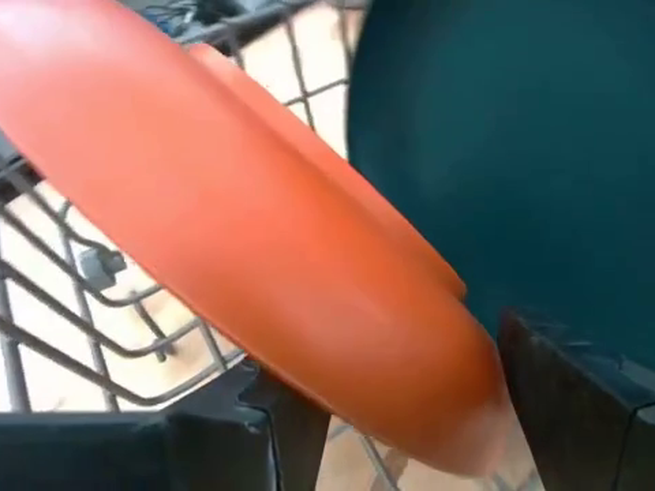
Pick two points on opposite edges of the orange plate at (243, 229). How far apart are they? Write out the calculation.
Real size ≈ 2.9 cm
Edges: (171, 290), (297, 148)
Size in the image = sqrt((297 - 171)^2 + (290 - 148)^2) = 190 px
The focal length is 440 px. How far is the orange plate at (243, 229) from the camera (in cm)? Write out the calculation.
Distance = focal length * real size / size in the image = 440 * 2.9 / 190 = 6.7 cm
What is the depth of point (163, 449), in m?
0.036
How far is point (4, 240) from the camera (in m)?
0.308
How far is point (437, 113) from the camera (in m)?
0.177
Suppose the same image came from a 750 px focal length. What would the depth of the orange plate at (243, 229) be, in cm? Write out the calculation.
Distance = focal length * real size / size in the image = 750 * 2.9 / 190 = 11.4 cm
